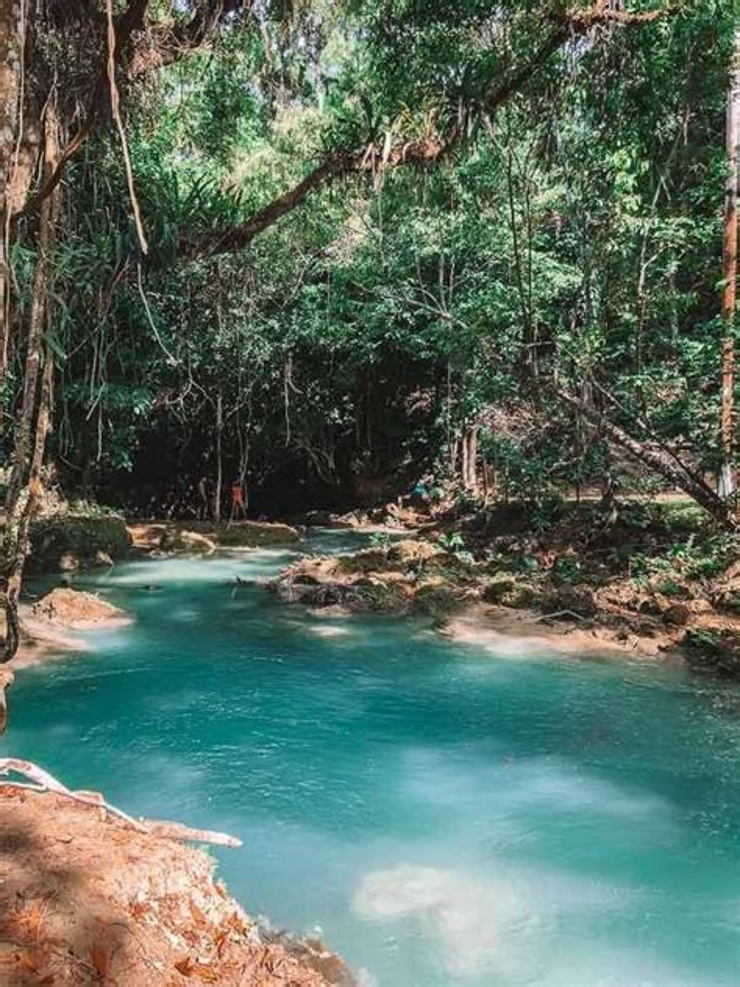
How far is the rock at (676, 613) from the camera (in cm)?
722.9
